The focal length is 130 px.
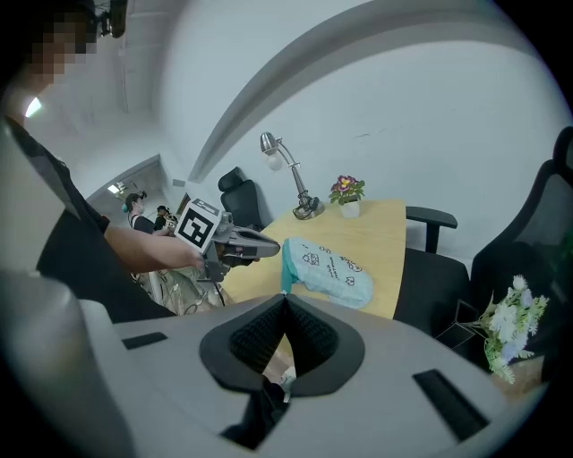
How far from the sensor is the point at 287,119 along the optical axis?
0.677 metres

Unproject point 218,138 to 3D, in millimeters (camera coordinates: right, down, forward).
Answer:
(-614, -826, 1043)

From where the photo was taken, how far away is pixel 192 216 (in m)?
0.200

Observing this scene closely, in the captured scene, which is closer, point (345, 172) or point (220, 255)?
point (220, 255)

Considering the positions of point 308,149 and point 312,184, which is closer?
point 308,149

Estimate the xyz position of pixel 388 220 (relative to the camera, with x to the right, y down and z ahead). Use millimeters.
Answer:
(334, -22, 376)

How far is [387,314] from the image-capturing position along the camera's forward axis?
0.580 feet

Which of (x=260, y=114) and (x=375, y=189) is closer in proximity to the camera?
(x=375, y=189)

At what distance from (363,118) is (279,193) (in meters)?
0.771

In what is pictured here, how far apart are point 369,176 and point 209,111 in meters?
1.173

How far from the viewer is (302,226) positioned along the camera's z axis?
57.6cm

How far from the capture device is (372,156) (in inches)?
21.91

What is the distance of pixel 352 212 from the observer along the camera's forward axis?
1.483 ft

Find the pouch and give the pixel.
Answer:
[329,269]

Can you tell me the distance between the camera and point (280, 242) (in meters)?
0.534

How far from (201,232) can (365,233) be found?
422mm

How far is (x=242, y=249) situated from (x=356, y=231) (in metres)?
0.350

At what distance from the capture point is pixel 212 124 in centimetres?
81.2
